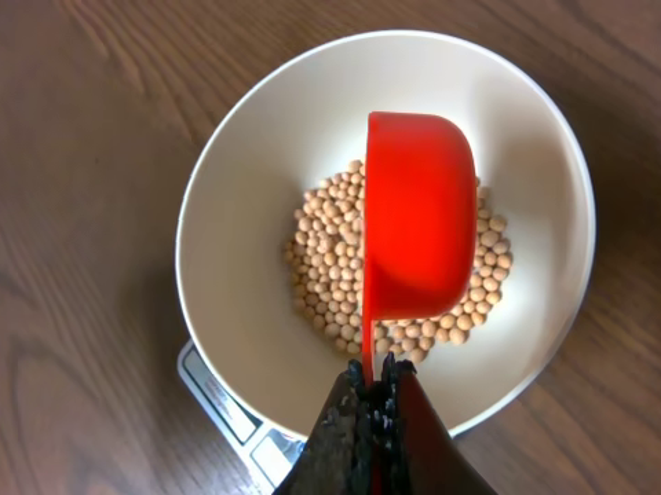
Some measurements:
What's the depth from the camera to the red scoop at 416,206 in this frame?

Approx. 10.0 centimetres.

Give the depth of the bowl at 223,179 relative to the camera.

Approx. 21.6 centimetres.

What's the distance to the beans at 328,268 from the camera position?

Approx. 23.6 centimetres.

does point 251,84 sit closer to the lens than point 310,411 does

No.

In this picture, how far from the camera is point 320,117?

Approx. 22.6 centimetres.

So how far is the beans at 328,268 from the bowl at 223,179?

Approx. 6.9 centimetres.

